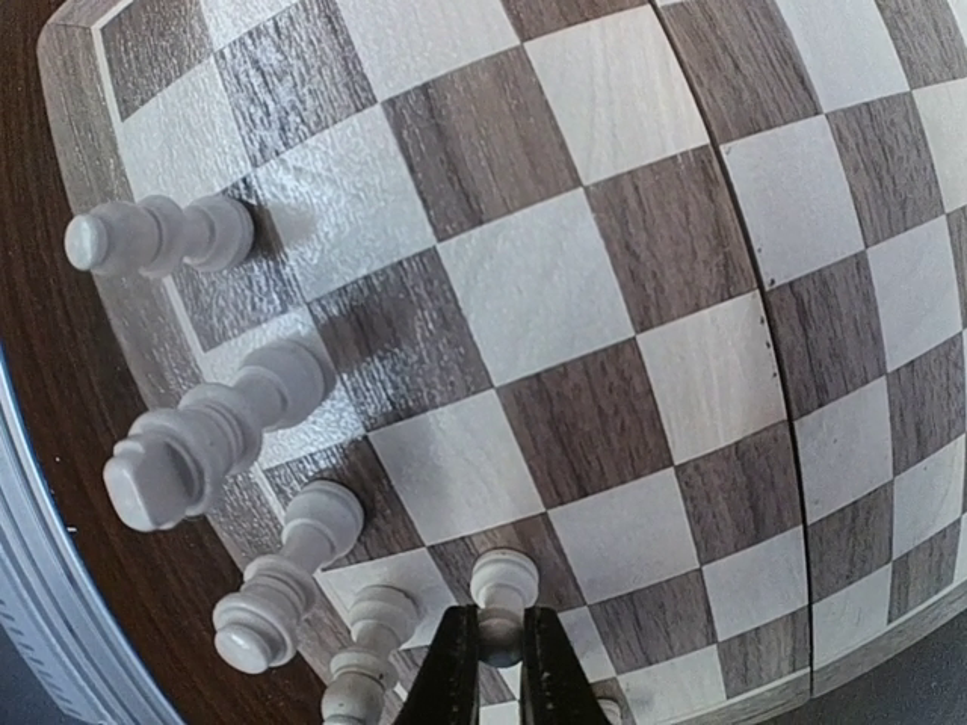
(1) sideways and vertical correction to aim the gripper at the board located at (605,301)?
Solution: 0.020 meters right, 0.058 meters up.
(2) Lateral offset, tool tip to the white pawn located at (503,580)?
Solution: 0.001 meters right.
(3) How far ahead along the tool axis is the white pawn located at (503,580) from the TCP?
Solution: About 0.016 meters.
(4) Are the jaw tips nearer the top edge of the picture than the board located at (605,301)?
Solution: No.
